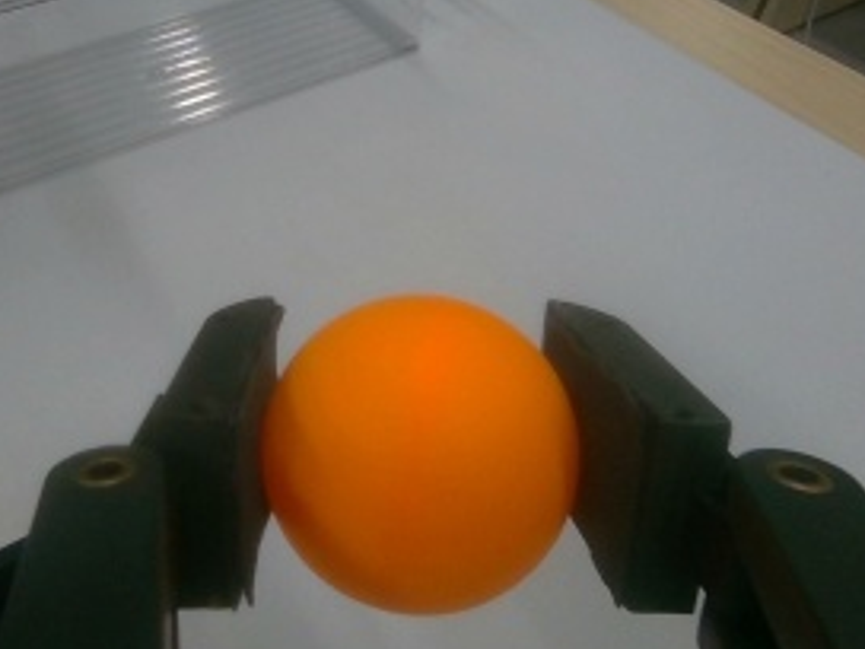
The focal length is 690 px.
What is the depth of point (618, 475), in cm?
7.4
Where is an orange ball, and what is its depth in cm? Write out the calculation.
Pixel: (418, 424)
Edge pixels: (309, 342), (534, 567)
Size in pixels = sqrt((534 - 309)^2 + (567 - 342)^2) = 318 px
Real size: about 3.6 cm
Depth = focal length * real size / size in pixels = 690 * 3.6 / 318 = 7.8 cm
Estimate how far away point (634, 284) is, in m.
0.252
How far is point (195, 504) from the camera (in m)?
0.071
